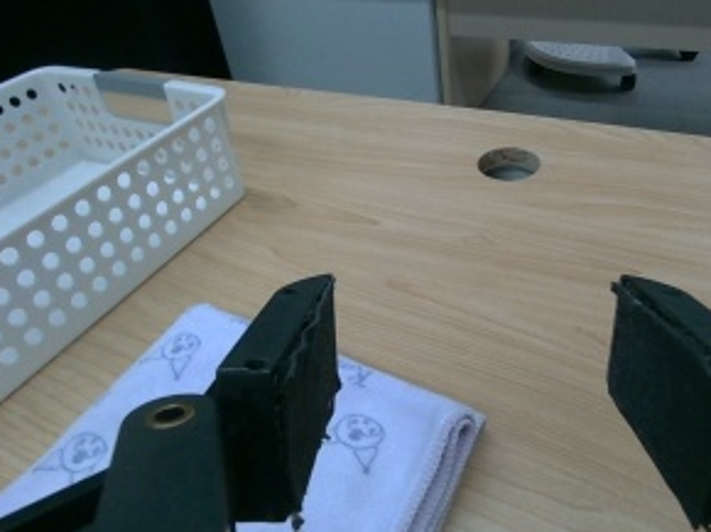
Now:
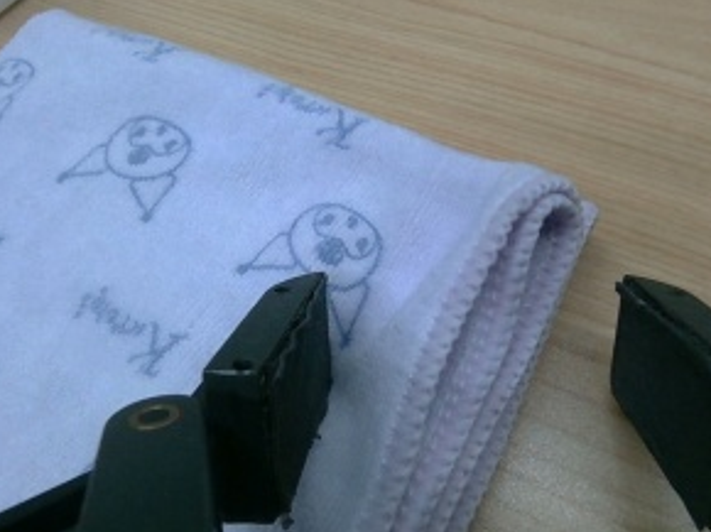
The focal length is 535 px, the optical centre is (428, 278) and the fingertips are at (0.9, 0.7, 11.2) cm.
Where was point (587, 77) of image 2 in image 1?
[487, 338]
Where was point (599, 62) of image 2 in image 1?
[493, 330]
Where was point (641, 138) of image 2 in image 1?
[512, 374]
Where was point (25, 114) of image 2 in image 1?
[198, 365]
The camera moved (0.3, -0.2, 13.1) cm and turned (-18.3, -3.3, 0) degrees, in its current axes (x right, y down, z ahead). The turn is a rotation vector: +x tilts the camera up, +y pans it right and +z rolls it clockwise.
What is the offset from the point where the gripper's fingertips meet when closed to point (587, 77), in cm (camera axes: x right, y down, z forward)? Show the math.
Same point in image 1: (487, 338)
Lens distortion: small
With the camera's turn undone = (487, 338) rotated by (18.3, 3.3, 0) degrees = (520, 165)
Disparity in y = 165 - 77 = 88 px
Pixels from centre = 165 - 278 = -113 px
Depth = (focal length · move down - pixels from centre · move ahead) / disparity = (535 · (-0.2) - (-113) · 13.1) / 88 = (-107 - (-1480.3)) / 88 = 1373.3 / 88 = 15.6 cm
Right of the camera = (x - centre x) · depth / focal length = (587 - 428) · 15.6 / 535 = 4.6 cm
Down from the camera = (y - centre y) · depth / focal length = (77 - 278) · 15.6 / 535 = -5.9 cm
Offset = (right, down, depth) - fingertips = (4.6, -5.9, 15.6) - (0.9, 0.7, 11.2) = (3.7, -6.6, 4.4) cm
Would the fingertips close on that exact spot? no
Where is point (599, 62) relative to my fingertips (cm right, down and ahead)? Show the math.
Same point in image 1: (493, 330)
Lens distortion: small
With the camera's turn undone = (493, 330) rotated by (18.3, 3.3, 0) degrees = (526, 157)
Disparity in y = 157 - 62 = 95 px
Pixels from centre = 157 - 278 = -121 px
Depth = (focal length · move down - pixels from centre · move ahead) / disparity = (535 · (-0.2) - (-121) · 13.1) / 95 = (-107 - (-1585.1)) / 95 = 1478.1 / 95 = 15.6 cm
Right of the camera = (x - centre x) · depth / focal length = (599 - 428) · 15.6 / 535 = 5.0 cm
Down from the camera = (y - centre y) · depth / focal length = (62 - 278) · 15.6 / 535 = -6.3 cm
Offset = (right, down, depth) - fingertips = (5.0, -6.3, 15.6) - (0.9, 0.7, 11.2) = (4.1, -7.0, 4.4) cm
Would the fingertips close on that exact spot? no
